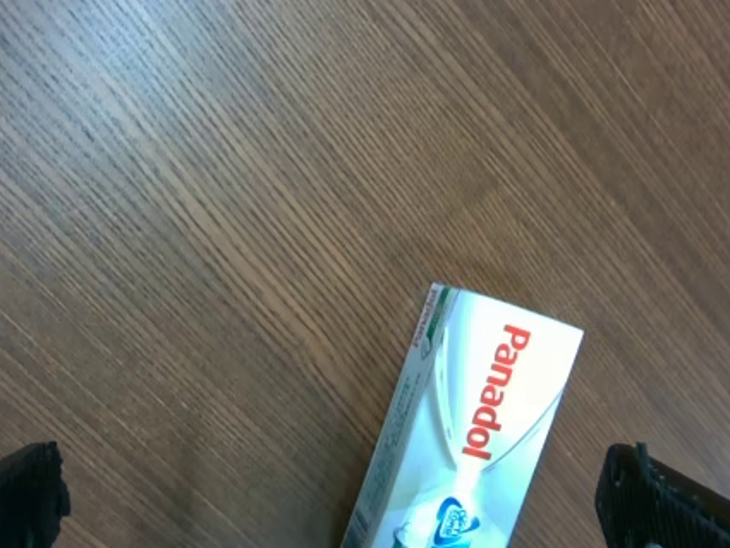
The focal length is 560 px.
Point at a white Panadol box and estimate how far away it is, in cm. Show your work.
Position in the image: (492, 351)
Edge pixels: (383, 429), (530, 481)
Size in pixels = √((530 - 383)² + (481 - 429)²) = 156 px
Physical size ≈ 5.5 cm
Depth = focal length × physical size / size in pixels = 560 × 5.5 / 156 = 19.7 cm
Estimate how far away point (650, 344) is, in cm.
22.9
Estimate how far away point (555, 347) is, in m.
0.195
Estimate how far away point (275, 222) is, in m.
0.197
